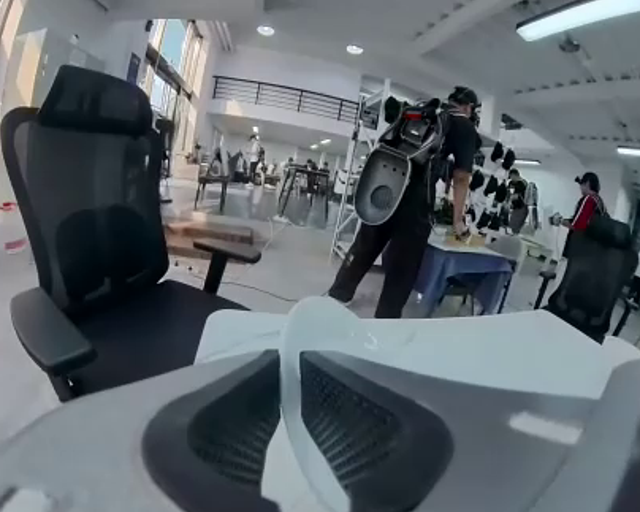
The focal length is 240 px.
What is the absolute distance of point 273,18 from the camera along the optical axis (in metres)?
1.936

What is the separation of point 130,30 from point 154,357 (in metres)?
4.167

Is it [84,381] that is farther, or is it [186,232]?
[186,232]

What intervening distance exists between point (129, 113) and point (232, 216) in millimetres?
2434

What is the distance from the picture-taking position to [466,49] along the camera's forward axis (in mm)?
2160

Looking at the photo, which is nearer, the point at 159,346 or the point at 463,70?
the point at 159,346

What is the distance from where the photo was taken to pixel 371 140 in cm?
231.9

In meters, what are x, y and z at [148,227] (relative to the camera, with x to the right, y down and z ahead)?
(-0.566, -0.087, 0.669)

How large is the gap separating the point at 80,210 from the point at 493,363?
0.901 meters

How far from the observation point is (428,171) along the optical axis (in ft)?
4.165

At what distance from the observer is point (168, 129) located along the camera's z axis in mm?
2559

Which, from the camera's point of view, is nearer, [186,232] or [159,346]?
[159,346]

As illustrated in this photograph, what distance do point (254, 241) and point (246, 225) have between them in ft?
0.718

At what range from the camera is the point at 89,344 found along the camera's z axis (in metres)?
0.233

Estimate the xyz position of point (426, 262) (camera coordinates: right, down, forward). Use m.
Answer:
(0.718, 0.049, 1.580)

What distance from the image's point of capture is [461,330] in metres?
0.339

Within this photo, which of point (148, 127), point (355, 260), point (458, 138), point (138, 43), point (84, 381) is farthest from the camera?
point (138, 43)

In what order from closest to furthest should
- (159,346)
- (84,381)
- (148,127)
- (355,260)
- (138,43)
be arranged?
1. (84,381)
2. (159,346)
3. (148,127)
4. (355,260)
5. (138,43)

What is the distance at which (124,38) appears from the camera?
5.850 ft

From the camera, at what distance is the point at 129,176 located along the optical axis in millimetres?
575

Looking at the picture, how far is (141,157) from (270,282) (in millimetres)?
1511

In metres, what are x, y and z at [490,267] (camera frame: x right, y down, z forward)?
(1.213, 0.097, 1.570)

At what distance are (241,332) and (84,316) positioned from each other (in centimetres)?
63.9
